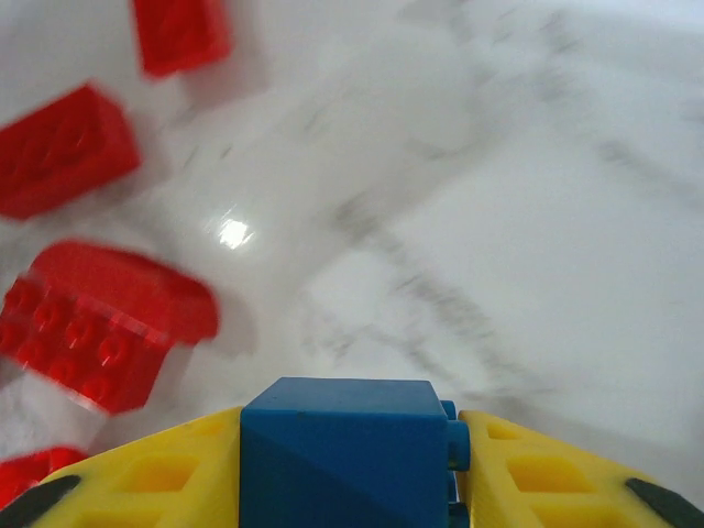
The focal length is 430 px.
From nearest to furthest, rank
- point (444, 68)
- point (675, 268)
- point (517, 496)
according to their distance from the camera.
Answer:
point (517, 496) < point (675, 268) < point (444, 68)

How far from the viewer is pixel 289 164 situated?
0.173 m

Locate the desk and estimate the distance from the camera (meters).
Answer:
(528, 220), 0.153 meters

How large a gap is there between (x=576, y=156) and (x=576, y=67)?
1.31 inches

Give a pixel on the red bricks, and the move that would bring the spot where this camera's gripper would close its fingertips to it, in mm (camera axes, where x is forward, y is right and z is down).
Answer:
(105,330), offset (64, -91, -13)

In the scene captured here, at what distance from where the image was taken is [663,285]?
0.466ft

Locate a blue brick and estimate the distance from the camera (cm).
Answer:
(336,435), 7.9 cm

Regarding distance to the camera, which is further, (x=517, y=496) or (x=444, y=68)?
(x=444, y=68)

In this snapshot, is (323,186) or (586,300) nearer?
(586,300)

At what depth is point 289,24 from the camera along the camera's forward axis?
0.180m

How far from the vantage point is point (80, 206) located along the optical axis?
0.627 feet

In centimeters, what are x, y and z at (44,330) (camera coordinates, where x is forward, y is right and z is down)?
(16.2, -11.6, 2.4)

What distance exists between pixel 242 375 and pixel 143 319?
4.4 cm

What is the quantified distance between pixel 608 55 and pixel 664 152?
4.0cm

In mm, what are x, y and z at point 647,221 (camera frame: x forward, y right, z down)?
(145, 100, -16)

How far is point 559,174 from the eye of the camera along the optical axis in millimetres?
152

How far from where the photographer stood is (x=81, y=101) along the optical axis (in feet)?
0.555

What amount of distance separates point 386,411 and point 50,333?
145 millimetres

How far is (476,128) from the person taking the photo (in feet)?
0.525

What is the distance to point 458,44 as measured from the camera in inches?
6.49
